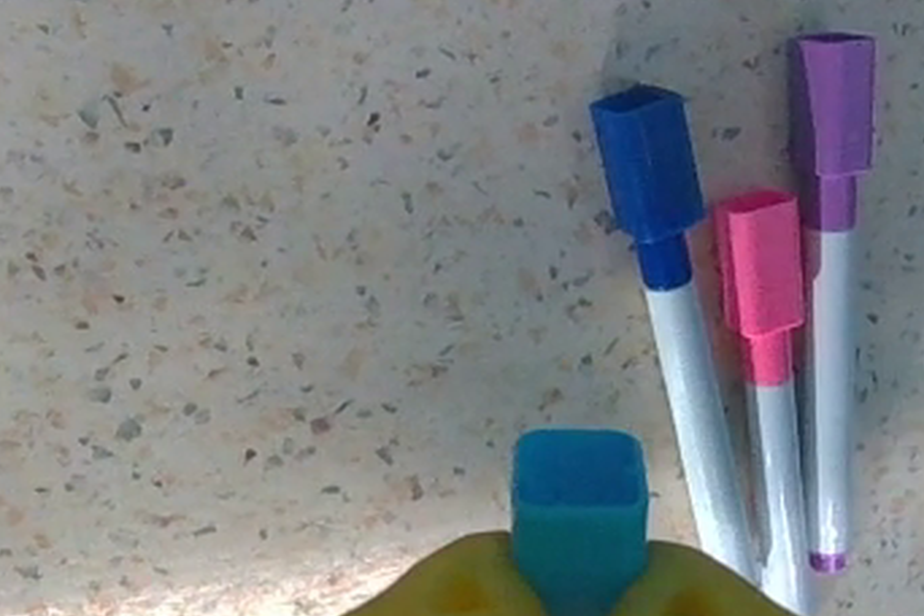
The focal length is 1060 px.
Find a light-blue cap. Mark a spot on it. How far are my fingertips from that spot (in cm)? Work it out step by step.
Where the fingertips would meet: pixel (576, 614), depth ≈ 9.3 cm
Light-blue cap: pixel (576, 506), depth ≈ 8.4 cm
Ahead = object depth − fingertip depth = 8.4 − 9.3 = -0.9 cm
Right of the fingertips ≈ 0.0 cm
Down from the fingertips ≈ -1.2 cm
Total distance = √(ahead² + right² + down²) = √((-0.9)² + 0.0² + (-1.2)²) = 1.5 cm
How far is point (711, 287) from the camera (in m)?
0.193
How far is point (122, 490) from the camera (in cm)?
16.1
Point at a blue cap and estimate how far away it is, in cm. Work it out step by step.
Position in the image: (644, 155)
Edges: (609, 195), (699, 178)
Span in pixels = √((699 − 609)² + (195 − 178)²) = 92 px
True span ≈ 1.5 cm
Distance from the camera = focal length × true span ÷ span in pixels = 1060 × 1.5 ÷ 92 = 17.3 cm
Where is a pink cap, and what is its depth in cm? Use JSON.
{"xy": [755, 258], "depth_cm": 18.5}
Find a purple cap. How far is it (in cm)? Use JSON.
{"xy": [833, 93], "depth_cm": 18.1}
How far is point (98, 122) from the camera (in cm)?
14.8
